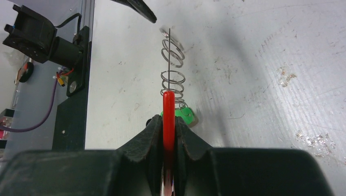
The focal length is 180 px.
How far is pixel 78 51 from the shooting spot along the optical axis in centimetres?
43.6

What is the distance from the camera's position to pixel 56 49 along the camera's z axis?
399 mm

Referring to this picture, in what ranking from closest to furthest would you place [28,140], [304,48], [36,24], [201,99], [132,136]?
[304,48] → [201,99] → [132,136] → [36,24] → [28,140]

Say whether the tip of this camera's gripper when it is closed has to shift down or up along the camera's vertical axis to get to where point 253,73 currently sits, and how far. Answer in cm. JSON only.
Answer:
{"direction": "up", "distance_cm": 4.5}

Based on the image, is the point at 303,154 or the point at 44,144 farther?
the point at 44,144

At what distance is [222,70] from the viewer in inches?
8.53

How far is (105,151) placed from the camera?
3.3cm

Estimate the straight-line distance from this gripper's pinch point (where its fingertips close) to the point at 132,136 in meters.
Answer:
0.145

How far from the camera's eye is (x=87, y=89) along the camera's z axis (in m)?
0.400

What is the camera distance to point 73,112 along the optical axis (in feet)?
1.327

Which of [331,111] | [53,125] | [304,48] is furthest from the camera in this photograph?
[53,125]

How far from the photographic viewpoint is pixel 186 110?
218 mm

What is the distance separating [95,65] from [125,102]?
0.543 feet

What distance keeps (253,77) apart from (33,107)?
2.185 feet

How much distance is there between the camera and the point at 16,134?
1.964ft

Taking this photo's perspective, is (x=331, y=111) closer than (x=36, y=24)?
Yes

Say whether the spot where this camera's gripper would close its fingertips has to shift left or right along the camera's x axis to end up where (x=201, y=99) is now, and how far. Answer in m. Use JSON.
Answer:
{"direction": "right", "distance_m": 0.040}

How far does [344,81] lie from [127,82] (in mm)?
285

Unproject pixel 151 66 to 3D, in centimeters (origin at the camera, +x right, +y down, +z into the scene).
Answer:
(-3.5, -5.2, 29.6)

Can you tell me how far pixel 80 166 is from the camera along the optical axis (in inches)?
1.24

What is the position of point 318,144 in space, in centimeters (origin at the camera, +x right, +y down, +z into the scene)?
(12.2, 3.8, 14.6)

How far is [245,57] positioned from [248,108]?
61 mm

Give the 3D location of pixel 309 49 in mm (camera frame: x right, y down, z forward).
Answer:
(133, -47, 168)

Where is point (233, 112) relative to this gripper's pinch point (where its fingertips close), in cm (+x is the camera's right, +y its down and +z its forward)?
(7.1, -0.2, 4.4)

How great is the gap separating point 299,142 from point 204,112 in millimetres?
97

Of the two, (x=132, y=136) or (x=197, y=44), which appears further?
(x=132, y=136)

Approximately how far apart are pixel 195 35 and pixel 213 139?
0.488ft
